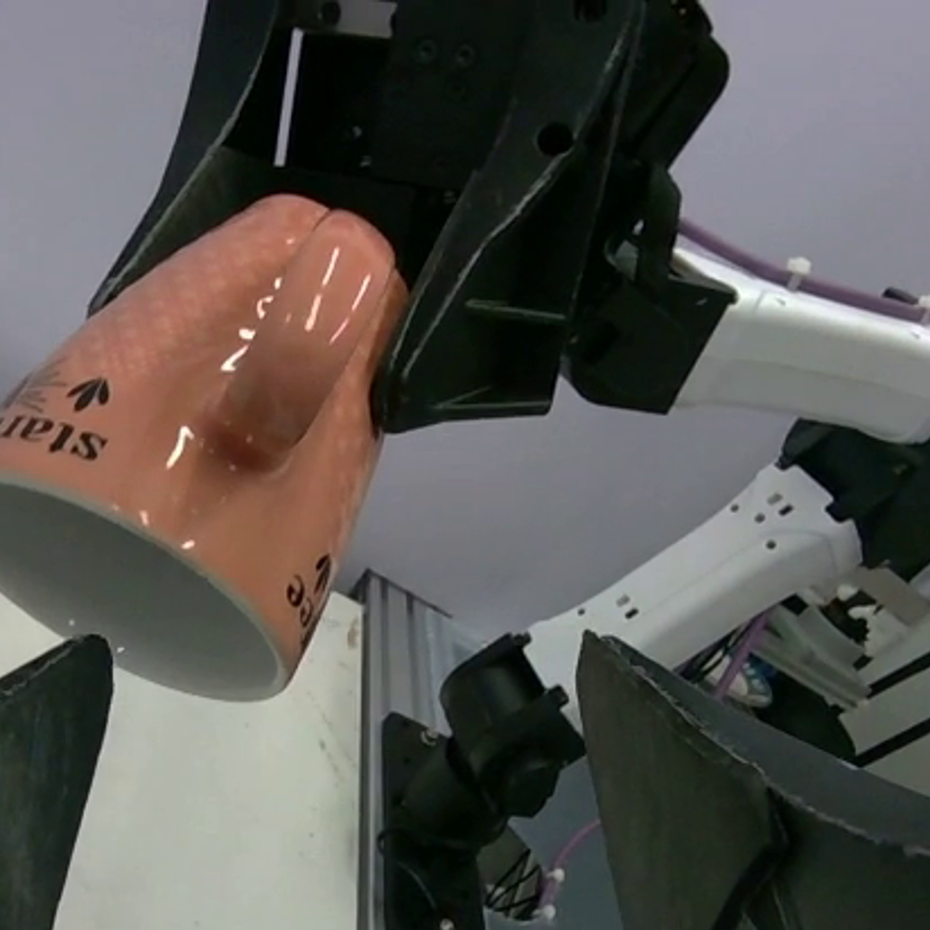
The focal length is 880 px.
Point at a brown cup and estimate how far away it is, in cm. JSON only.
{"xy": [161, 490], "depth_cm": 13.0}
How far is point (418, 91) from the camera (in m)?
0.223
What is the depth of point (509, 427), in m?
0.787
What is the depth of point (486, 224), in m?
0.188
